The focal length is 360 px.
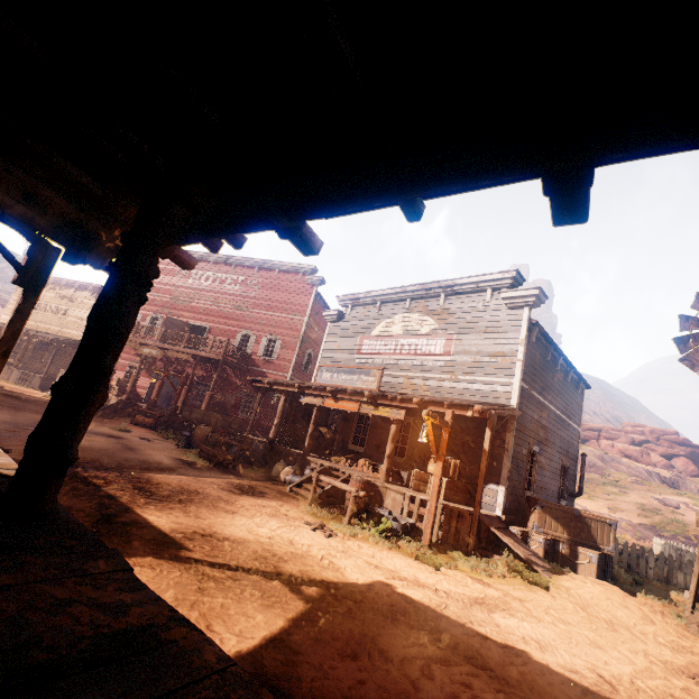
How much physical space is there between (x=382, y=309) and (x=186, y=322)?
1644cm

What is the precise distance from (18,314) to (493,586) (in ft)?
29.9

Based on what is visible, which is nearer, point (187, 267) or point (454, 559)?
point (187, 267)

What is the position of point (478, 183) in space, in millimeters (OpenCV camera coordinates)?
(659, -846, 1819)

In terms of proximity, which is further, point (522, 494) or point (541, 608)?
point (522, 494)

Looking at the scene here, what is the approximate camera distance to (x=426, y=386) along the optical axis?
13529 millimetres

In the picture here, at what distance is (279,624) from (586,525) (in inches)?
376

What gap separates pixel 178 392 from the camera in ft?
62.9

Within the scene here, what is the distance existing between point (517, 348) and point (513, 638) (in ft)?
27.8

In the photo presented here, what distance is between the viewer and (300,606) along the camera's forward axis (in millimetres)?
4286

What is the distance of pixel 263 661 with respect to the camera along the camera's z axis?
10.2ft

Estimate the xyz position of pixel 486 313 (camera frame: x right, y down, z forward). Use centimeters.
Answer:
(494, -130, 1289)

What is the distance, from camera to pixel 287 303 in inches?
987

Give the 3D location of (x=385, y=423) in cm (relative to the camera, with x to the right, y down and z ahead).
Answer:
(143, 293, 1422)

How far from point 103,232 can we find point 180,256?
109 cm

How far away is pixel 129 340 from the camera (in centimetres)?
2324

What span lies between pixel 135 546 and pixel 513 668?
4.86 m

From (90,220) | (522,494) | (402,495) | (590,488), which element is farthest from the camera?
(590,488)

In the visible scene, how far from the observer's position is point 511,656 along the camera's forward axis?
439 cm

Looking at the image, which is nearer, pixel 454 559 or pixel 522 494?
pixel 454 559

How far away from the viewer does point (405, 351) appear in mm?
14817

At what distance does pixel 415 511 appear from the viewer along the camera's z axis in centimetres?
1008

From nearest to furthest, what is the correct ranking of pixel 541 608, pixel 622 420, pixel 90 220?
pixel 90 220 < pixel 541 608 < pixel 622 420
